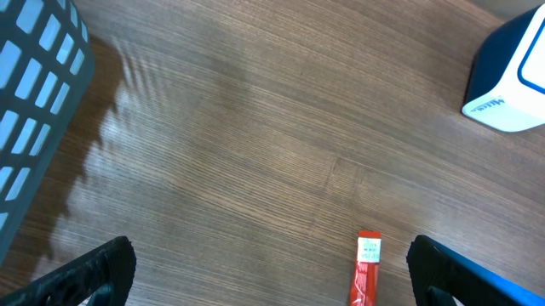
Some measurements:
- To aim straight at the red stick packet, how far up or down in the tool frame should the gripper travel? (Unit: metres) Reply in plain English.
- It's 0.168 meters down.
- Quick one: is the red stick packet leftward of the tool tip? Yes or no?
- No.
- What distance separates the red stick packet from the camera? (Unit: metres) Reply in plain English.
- Around 0.306 meters.
